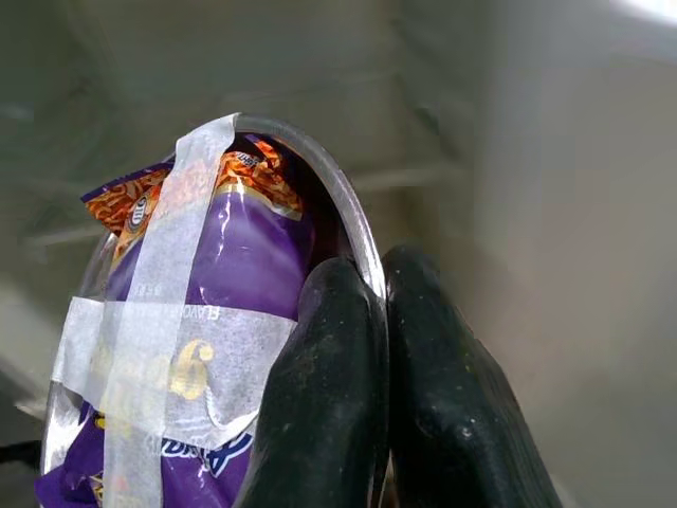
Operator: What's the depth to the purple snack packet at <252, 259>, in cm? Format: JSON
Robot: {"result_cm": 11.5}
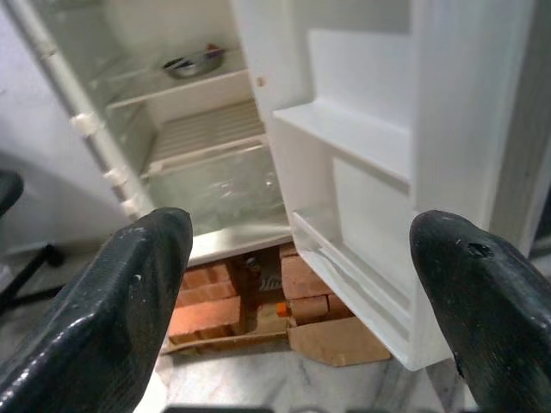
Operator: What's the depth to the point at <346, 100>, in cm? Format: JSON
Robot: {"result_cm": 51.6}
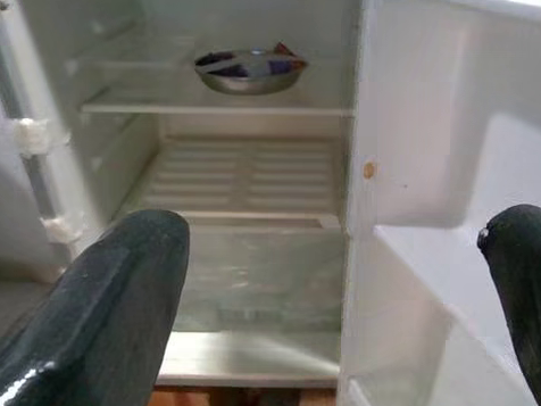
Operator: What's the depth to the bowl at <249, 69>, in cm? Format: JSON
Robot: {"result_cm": 61.0}
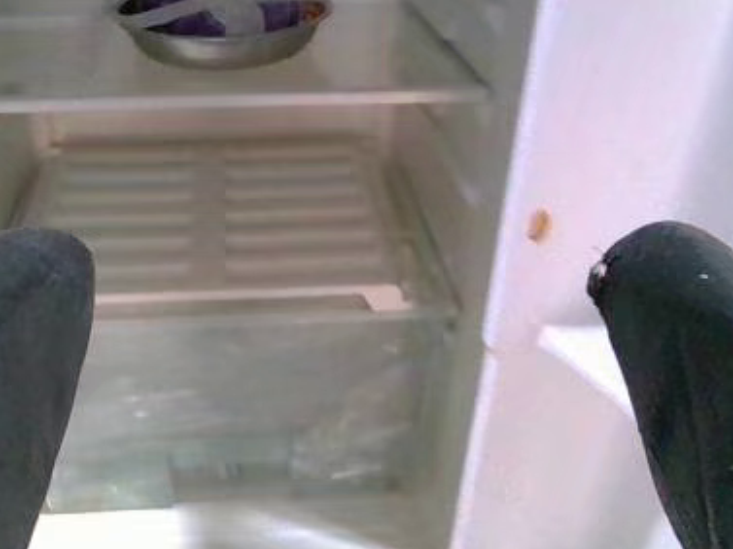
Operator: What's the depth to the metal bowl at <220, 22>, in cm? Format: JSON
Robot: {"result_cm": 51.7}
